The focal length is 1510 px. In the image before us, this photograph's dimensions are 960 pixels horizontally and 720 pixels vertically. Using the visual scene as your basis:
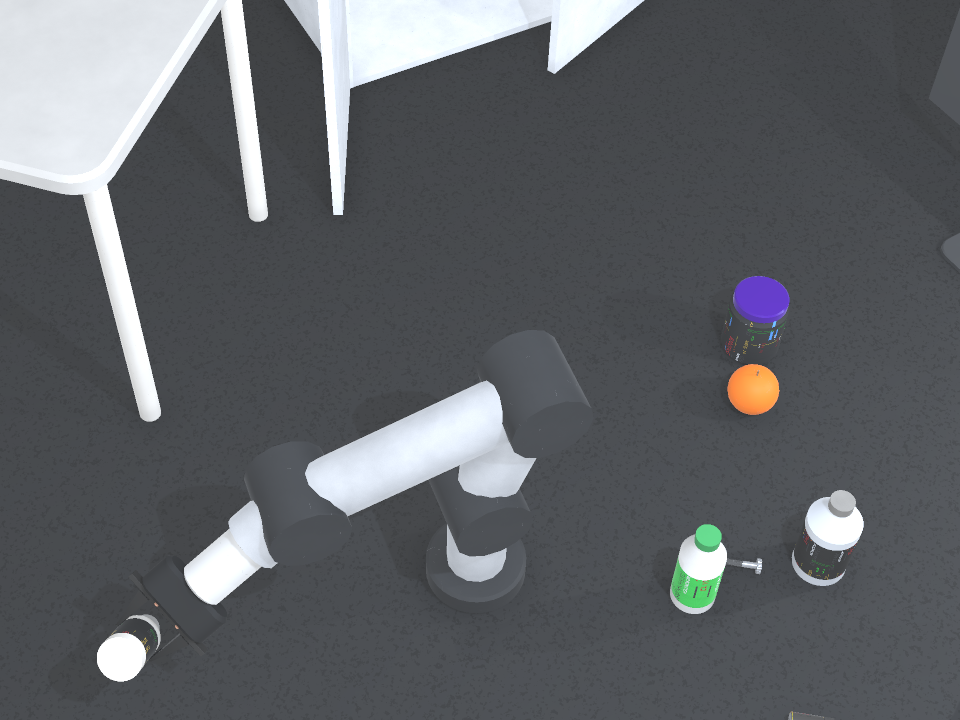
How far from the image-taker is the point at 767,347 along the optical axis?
2.043 metres

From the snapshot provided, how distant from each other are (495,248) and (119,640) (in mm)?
835

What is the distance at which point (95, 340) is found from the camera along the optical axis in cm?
207.3

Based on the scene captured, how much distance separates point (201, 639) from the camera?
1682mm

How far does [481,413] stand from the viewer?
62.51 inches

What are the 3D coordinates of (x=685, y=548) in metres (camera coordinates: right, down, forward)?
(0.241, 0.221, 1.771)

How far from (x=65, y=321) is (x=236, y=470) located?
357mm

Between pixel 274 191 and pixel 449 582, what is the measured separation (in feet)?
2.409

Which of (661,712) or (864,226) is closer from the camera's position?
(661,712)

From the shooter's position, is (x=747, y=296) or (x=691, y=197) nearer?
(x=747, y=296)

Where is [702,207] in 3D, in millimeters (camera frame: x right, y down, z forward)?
(333, -228, 2259)

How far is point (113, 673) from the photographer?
1651 mm

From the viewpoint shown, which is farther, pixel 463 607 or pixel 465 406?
pixel 463 607

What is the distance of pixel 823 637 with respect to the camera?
1821 millimetres

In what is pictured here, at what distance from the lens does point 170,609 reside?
65.86 inches

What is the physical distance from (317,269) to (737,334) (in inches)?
23.71

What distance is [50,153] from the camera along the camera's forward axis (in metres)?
1.646
